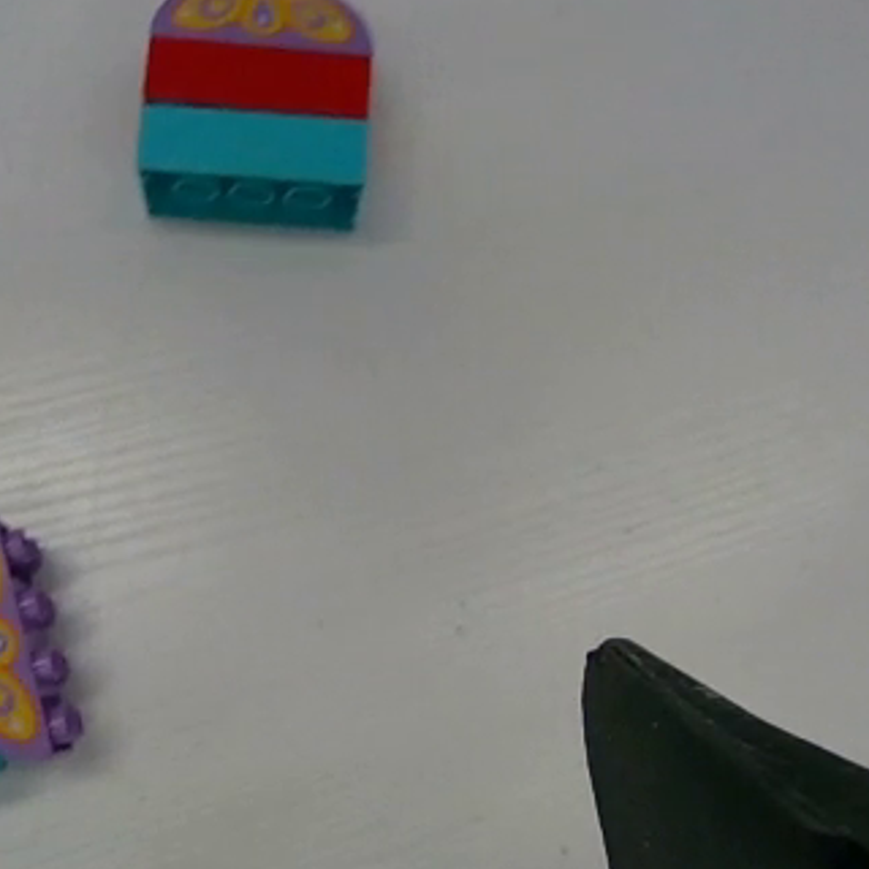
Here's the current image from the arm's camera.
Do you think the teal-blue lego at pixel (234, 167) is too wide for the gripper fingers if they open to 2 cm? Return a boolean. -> true
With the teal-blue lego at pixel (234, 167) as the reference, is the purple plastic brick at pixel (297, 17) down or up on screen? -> up
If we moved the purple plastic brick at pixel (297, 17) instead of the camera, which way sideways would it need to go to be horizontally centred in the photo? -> right
